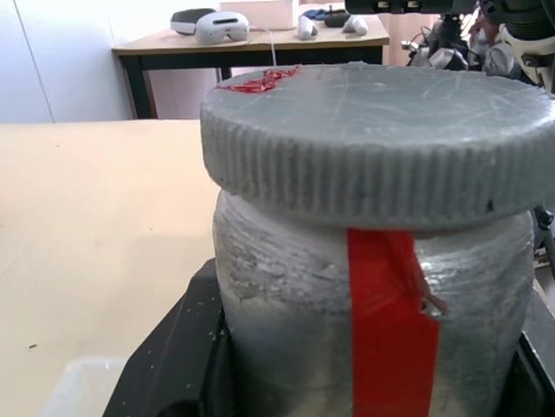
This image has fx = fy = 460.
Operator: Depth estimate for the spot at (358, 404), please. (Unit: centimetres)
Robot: 5.8 centimetres
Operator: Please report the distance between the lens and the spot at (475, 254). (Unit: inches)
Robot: 2.2 inches
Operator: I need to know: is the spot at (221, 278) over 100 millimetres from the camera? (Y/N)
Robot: N
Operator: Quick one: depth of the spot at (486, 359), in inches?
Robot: 2.3 inches
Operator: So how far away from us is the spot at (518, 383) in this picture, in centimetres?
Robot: 6.0 centimetres
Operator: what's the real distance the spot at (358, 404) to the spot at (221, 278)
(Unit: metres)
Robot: 0.026 metres
